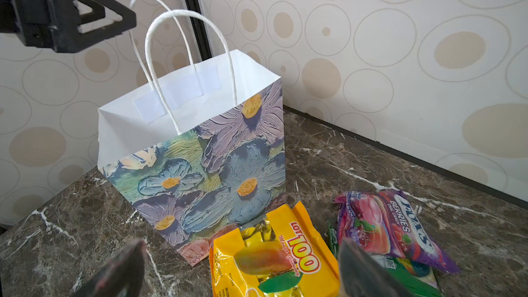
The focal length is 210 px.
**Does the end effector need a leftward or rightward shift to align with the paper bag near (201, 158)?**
left

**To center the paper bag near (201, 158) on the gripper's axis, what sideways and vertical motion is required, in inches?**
1.7 in left; 1.7 in down

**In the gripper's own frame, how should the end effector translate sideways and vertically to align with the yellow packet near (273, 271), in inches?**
1.9 in right; 8.4 in down

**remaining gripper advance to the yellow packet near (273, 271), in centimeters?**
12.2 cm

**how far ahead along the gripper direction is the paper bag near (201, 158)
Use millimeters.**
138 mm

